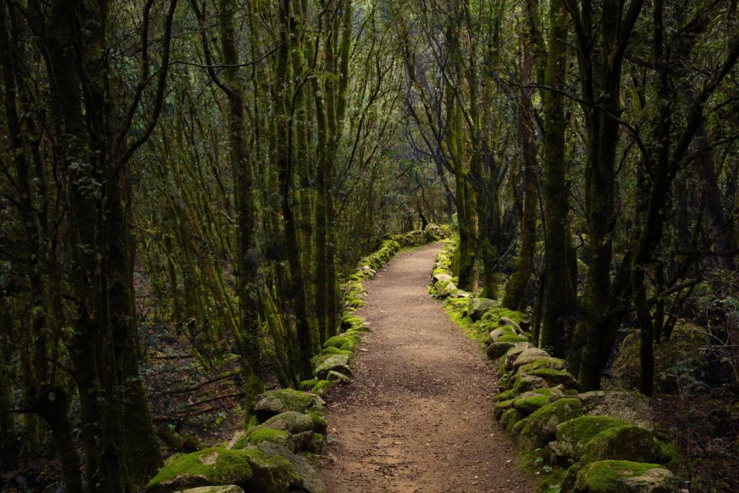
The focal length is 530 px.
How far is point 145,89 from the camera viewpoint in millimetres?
6945

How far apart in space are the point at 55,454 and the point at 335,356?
4.08m

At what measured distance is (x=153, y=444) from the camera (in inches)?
178

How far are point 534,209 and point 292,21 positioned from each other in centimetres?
526

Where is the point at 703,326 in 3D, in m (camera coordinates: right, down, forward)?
(4.69, 1.12, 7.46)

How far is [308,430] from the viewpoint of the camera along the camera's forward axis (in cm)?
549

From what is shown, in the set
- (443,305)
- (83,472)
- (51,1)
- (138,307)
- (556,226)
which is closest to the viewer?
(51,1)

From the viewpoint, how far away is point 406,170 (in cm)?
2316

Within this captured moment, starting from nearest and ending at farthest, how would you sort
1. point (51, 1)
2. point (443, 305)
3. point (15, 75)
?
point (51, 1) → point (15, 75) → point (443, 305)

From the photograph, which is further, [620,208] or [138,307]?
[138,307]

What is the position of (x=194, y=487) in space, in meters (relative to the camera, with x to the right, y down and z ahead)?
(-1.20, 1.64, 3.63)

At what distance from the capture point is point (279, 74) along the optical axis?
716cm

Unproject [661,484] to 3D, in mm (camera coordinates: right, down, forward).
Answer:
(1781, 1452, 3240)

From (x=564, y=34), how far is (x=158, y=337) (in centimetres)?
725

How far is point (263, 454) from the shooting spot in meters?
4.27

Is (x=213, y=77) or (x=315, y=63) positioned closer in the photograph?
(x=213, y=77)

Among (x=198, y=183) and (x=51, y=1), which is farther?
(x=198, y=183)

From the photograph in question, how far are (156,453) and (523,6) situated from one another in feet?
31.1

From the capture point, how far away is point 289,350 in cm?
876

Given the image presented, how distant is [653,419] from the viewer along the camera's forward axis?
15.0 feet

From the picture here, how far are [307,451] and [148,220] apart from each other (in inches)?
284

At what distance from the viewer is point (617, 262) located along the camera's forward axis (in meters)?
9.45

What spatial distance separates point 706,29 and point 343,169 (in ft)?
27.8
